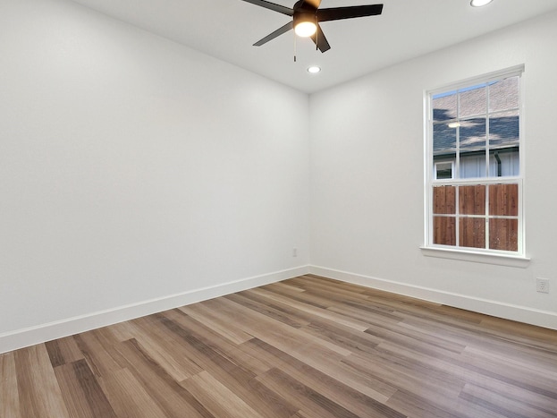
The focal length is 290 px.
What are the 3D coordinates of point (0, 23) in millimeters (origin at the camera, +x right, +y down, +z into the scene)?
(-2165, -1441, 2291)

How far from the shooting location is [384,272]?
12.7 ft

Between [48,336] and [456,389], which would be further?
[48,336]

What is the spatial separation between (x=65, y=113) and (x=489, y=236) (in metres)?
4.29

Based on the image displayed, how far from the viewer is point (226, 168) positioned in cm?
373

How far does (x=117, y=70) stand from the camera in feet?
9.38

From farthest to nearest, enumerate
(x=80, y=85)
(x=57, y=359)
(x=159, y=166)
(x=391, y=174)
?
(x=391, y=174), (x=159, y=166), (x=80, y=85), (x=57, y=359)

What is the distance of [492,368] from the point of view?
2062 millimetres

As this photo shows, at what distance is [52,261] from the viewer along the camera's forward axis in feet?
8.29

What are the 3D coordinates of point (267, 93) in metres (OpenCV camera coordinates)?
(-0.15, -1.64, 4.18)

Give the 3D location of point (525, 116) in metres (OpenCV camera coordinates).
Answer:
(2.37, -0.88, 2.82)

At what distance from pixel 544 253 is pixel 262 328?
270 cm

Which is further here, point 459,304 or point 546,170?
point 459,304

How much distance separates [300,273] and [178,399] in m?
3.07

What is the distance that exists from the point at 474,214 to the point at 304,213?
2302mm

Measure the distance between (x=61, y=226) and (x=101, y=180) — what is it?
1.71 ft

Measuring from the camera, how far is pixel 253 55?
3.50 meters

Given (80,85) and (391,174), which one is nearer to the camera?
(80,85)

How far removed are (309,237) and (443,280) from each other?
203 centimetres

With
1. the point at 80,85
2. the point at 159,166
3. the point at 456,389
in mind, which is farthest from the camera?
the point at 159,166

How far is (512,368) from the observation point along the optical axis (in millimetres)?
2058

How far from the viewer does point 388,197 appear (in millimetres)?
3833

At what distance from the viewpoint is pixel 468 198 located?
10.7 ft
